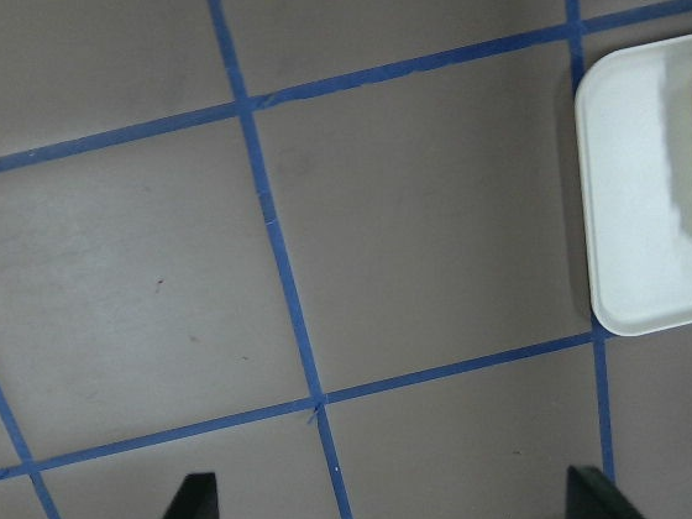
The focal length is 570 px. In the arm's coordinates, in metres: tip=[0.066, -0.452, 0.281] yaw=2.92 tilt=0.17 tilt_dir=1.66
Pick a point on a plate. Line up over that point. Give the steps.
Plate: pixel (660, 276)
Spot straight below the gripper: (342, 257)
Gap right in the image ≈ 0.259 m
Gap up in the image ≈ -0.025 m
Image right, in the arm's axes = (cos(yaw), sin(yaw)) = (cos(2.92), sin(2.92)) = (-0.976, 0.220)
Image up, in the arm's axes = (-sin(yaw), cos(yaw)) = (-0.220, -0.976)
Move = gap right × image right + gap up × image up = 0.259 × (-0.976, 0.220) + (-0.025) × (-0.220, -0.976) = (-0.247, 0.081) m
Target = tip + move = (0.066, -0.452) + (-0.247, 0.081) = (-0.181, -0.371) m
Length of the move = √((-0.247)² + 0.081²) = 0.260 m
Already lined up (within 0.02 m)? 0.260 ≥ 0.02, so no
